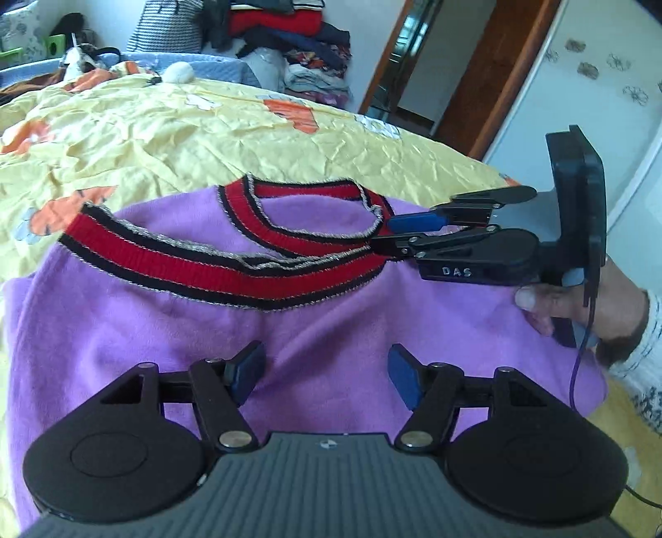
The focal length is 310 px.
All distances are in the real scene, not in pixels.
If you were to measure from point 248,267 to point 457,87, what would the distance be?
2.857m

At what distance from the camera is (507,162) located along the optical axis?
1.185 meters

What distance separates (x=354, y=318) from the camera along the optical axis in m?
0.185

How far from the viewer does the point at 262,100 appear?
46.5 centimetres

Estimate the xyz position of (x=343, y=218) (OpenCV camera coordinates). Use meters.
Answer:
(0.015, -0.052, 0.266)

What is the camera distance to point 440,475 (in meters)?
0.048

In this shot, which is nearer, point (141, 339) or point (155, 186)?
point (141, 339)

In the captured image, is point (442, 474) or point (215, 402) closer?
point (442, 474)

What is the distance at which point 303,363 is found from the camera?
15.6 cm

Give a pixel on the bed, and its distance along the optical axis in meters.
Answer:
(174, 137), 0.284 meters

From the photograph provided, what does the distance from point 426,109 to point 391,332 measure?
4075mm

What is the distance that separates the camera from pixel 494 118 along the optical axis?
1.193m

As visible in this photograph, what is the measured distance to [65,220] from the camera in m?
0.170

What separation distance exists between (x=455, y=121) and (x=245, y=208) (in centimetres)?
253.8

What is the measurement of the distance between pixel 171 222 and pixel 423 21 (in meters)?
4.234

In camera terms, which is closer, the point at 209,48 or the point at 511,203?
the point at 511,203

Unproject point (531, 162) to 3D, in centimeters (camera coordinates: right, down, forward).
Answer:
(87.9, -49.6, 104.4)

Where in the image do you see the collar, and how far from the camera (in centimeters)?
[315, 244], 22.6 centimeters

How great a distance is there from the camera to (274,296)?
0.581ft
